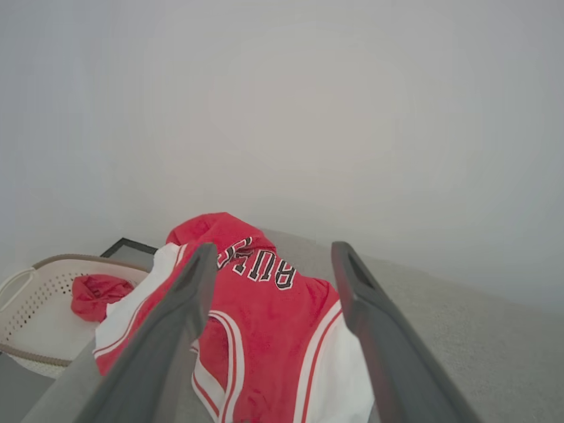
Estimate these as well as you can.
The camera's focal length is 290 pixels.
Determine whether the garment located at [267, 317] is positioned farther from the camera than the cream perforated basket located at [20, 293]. nope
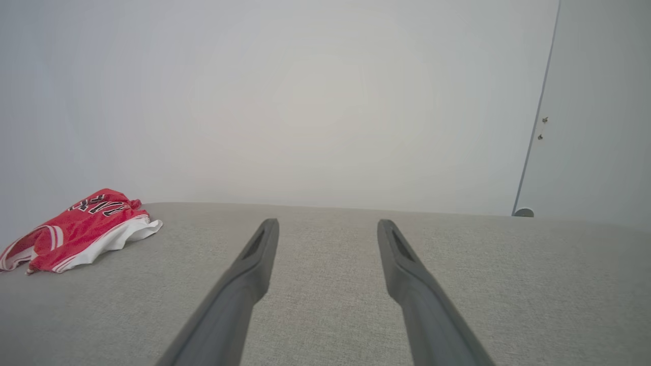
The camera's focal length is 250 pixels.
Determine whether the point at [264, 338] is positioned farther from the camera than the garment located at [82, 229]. nope
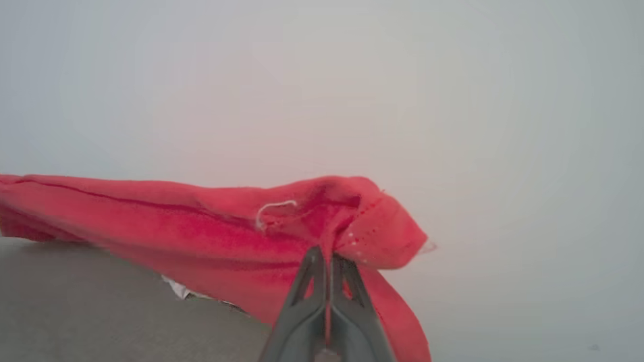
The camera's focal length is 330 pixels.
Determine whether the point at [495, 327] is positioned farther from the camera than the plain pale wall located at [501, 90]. yep
